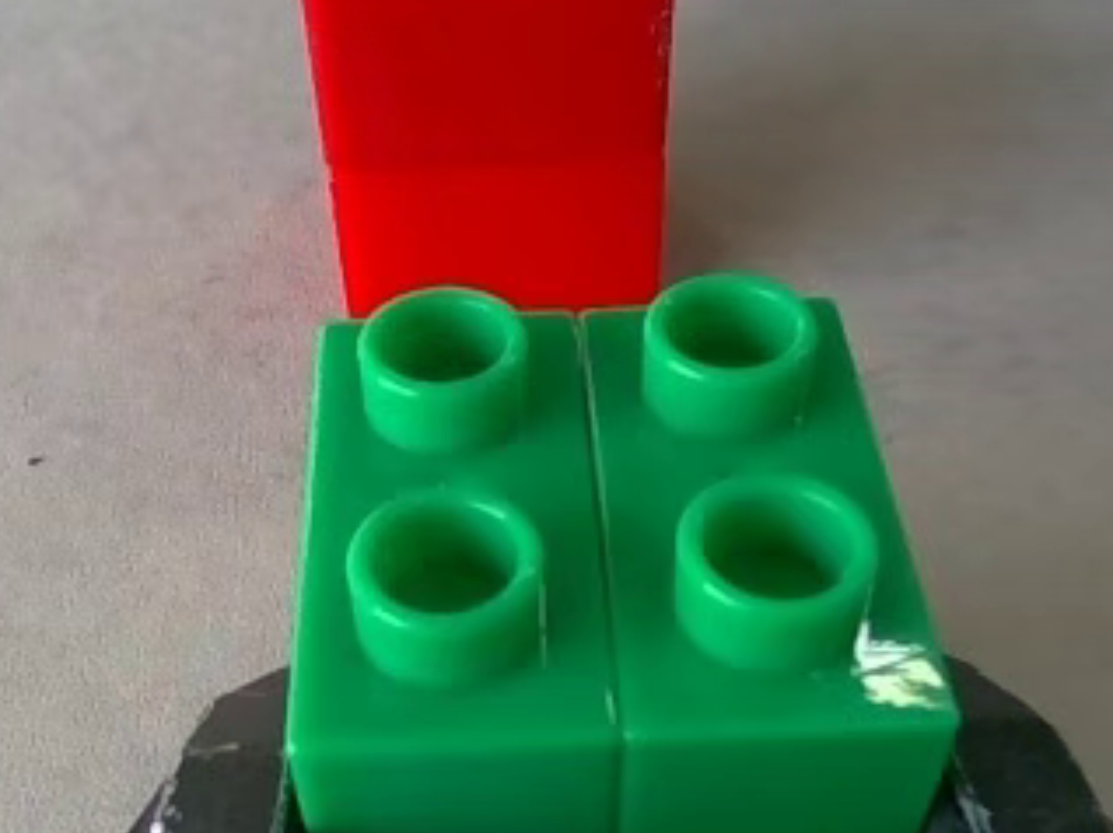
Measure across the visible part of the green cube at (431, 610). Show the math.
Physical size ≈ 1.7 cm
Endpoints: (299, 610), (607, 610)
Size in the image = 607 − 299 = 308 px
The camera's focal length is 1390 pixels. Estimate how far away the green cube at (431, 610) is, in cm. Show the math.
Distance = focal length × physical size / size in the image = 1390 × 1.7 / 308 = 7.7 cm
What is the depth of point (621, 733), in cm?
7.0
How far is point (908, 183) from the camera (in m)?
0.145
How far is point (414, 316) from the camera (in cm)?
8.9
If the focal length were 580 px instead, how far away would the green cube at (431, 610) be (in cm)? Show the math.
Distance = focal length × physical size / size in the image = 580 × 1.7 / 308 = 3.2 cm
